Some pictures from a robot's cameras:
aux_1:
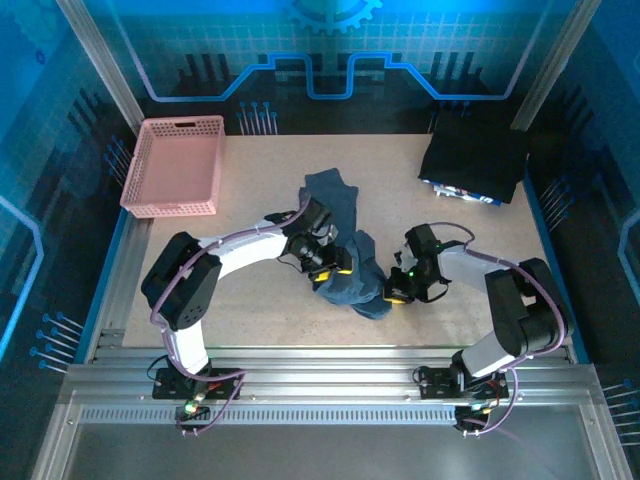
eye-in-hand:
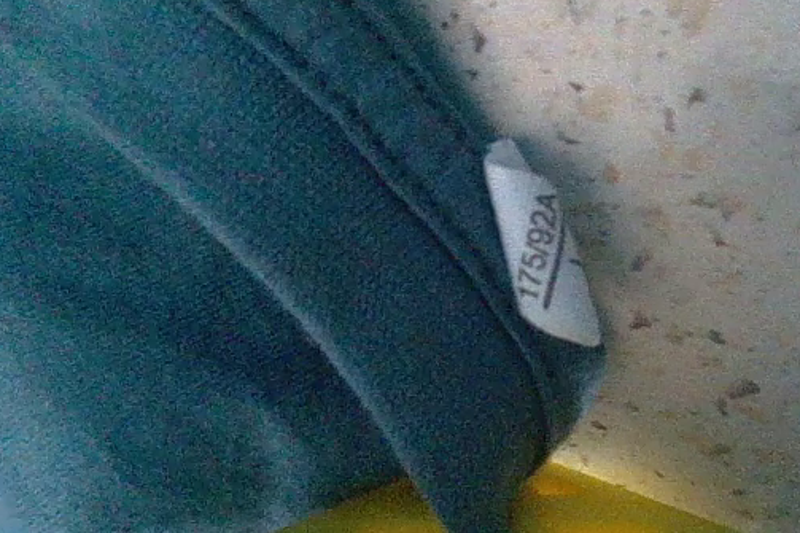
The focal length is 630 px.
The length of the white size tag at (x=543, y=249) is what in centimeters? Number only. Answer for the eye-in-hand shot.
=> 2.3
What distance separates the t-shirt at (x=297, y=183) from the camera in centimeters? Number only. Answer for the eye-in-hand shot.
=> 6.0
